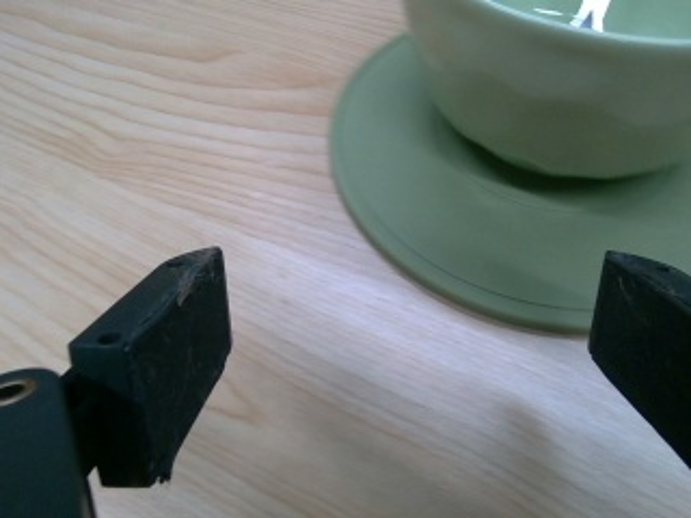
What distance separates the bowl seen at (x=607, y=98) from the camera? 9.6 cm
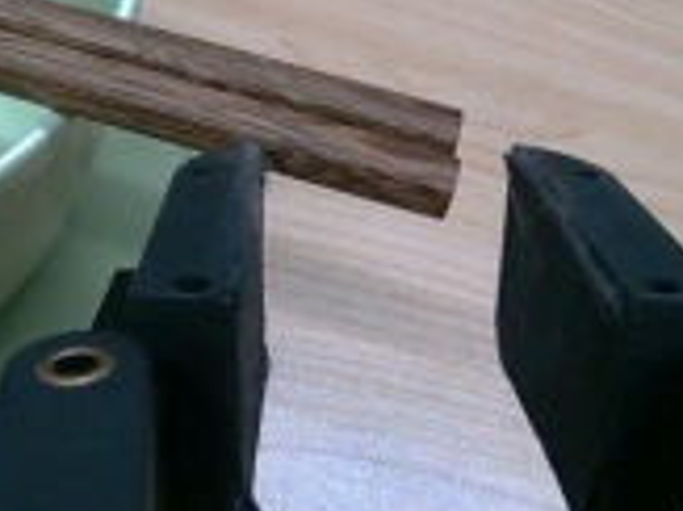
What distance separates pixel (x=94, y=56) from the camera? 9.4 cm
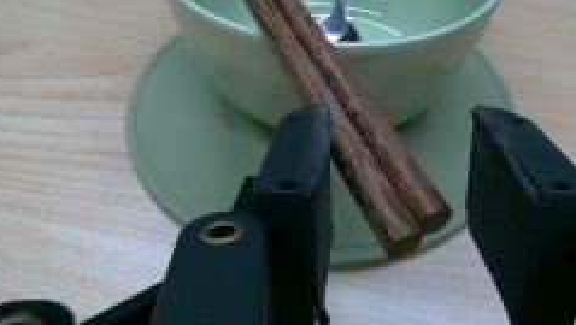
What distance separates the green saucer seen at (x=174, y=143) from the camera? 20.5 cm
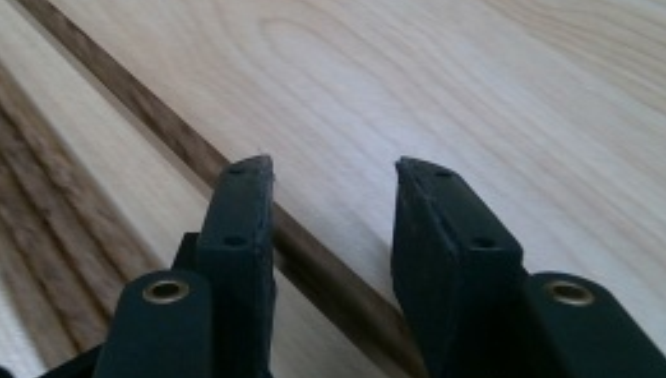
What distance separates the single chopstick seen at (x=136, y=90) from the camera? 13.6 cm
